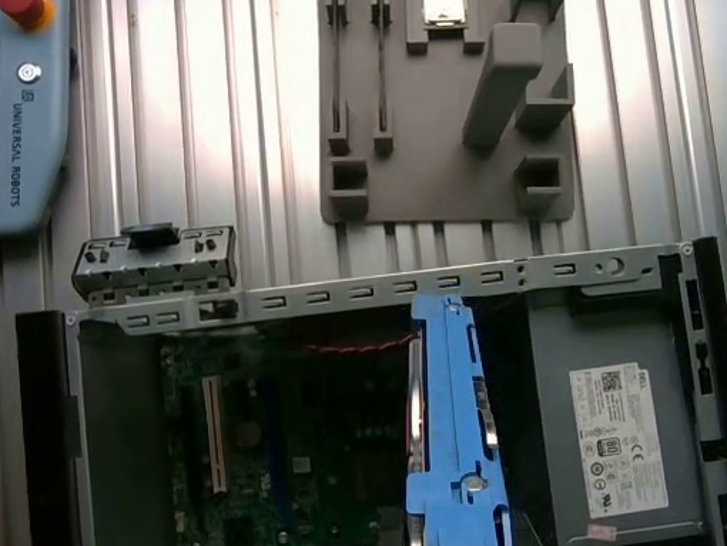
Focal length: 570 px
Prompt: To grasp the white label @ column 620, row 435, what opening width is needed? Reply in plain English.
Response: I'd say 42 millimeters.

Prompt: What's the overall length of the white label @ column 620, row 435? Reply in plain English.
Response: 79 millimeters end to end.

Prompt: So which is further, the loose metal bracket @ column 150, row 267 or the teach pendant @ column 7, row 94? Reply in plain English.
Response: The teach pendant sits farther back.

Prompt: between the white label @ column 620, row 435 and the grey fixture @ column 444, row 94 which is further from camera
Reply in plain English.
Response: It's the grey fixture.

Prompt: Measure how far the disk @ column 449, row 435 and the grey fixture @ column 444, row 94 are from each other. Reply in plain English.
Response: They're about 374 millimeters apart.

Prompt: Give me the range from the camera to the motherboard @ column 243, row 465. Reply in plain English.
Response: The motherboard @ column 243, row 465 sits about 427 millimeters away.

